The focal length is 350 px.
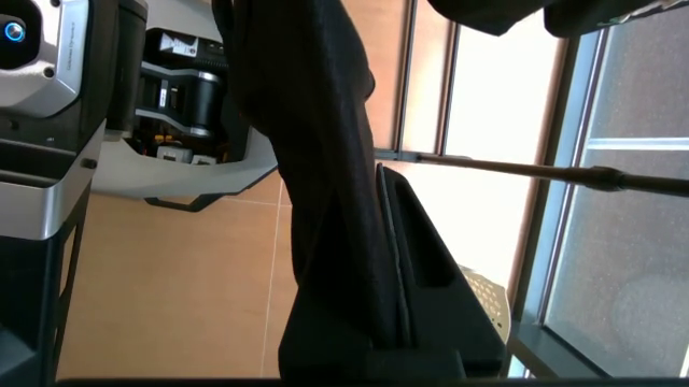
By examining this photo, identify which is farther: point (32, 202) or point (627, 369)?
point (627, 369)

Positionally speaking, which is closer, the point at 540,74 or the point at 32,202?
the point at 32,202

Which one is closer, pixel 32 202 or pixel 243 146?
pixel 32 202

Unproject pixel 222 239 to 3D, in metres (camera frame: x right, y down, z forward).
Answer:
(-0.436, 0.152, 1.246)

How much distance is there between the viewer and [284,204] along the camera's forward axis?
1.231m

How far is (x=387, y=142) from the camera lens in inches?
47.87

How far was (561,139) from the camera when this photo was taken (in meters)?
1.197

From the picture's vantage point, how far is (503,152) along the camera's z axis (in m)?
1.232

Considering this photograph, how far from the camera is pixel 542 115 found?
1.216m

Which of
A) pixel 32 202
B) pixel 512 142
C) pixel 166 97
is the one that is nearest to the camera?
pixel 32 202

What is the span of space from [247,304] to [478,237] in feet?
2.960

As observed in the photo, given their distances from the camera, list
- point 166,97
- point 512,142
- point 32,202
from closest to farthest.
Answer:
point 32,202, point 166,97, point 512,142

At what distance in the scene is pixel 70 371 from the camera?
4.270 feet

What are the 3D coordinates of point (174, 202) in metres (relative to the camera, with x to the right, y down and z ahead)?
(-0.497, 0.016, 1.017)

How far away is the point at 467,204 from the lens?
126.3 centimetres

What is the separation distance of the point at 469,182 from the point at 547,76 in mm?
450

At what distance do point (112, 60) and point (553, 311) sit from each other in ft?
5.155

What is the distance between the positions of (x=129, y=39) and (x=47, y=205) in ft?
0.731

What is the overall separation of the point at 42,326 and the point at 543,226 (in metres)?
1.388

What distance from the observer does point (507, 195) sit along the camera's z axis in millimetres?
1261

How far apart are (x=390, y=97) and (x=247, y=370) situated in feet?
3.823

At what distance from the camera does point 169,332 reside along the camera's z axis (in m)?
1.303

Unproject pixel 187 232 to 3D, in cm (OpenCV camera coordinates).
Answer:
(-55.7, 12.8, 123.5)
